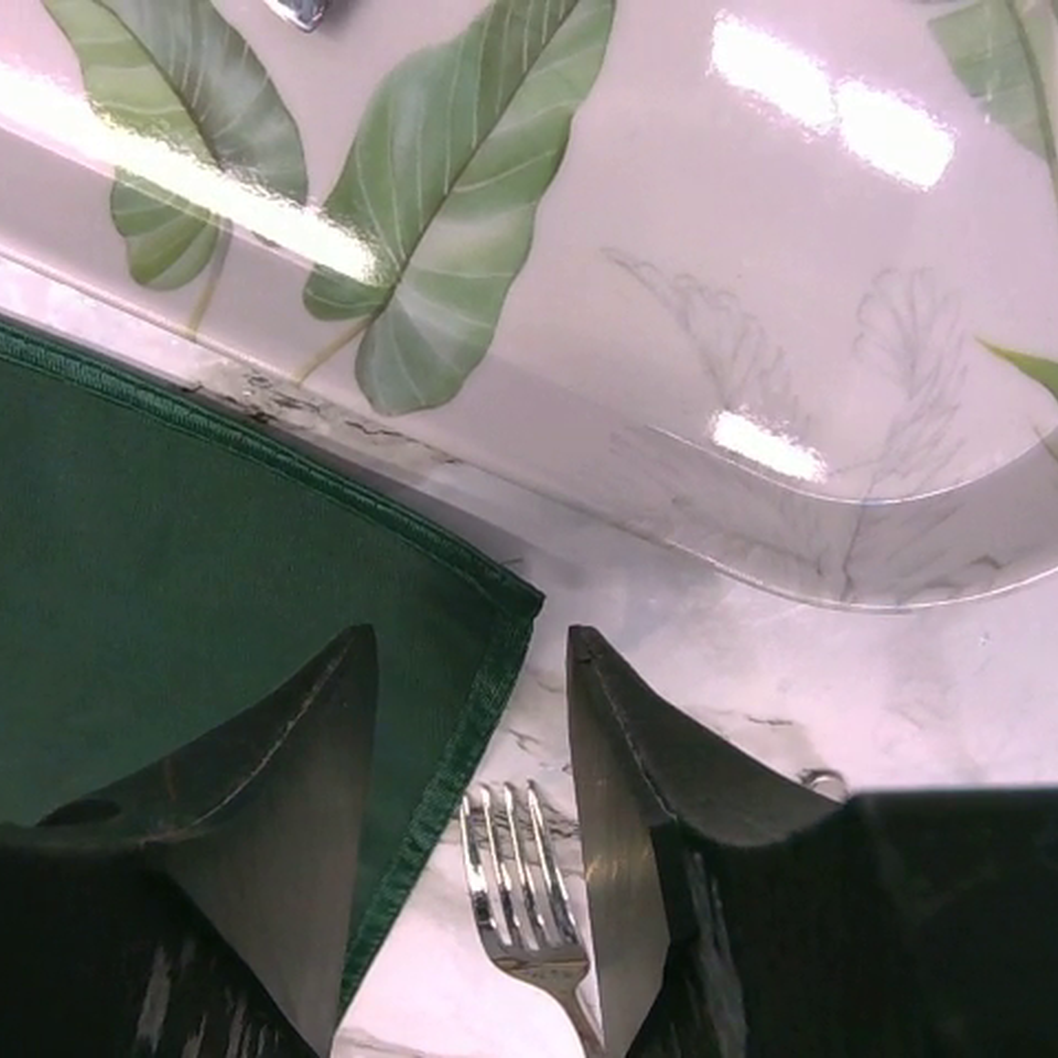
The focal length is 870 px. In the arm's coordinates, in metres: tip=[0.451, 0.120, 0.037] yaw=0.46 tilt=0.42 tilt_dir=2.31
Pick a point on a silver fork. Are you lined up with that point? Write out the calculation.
Silver fork: at (545, 953)
Spot straight below the gripper: (483, 596)
Error right in the picture ≈ 0.013 m
Error up in the picture ≈ -0.093 m
Picture right, in the arm's axes = (cos(yaw), sin(yaw)) = (cos(0.46), sin(0.46)) = (0.896, 0.444)
Picture up, in the arm's axes = (-sin(yaw), cos(yaw)) = (-0.444, 0.896)
Move = error right · picture right + error up · picture up = 0.013 · (0.896, 0.444) + (-0.093) · (-0.444, 0.896) = (0.053, -0.078) m
Goal = tip + move = (0.451, 0.120) + (0.053, -0.078) = (0.504, 0.042) m
Length of the move = √(0.053² + (-0.078)²) = 0.094 m
Lined up (within 0.02 m)? 0.094 ≥ 0.02, so no
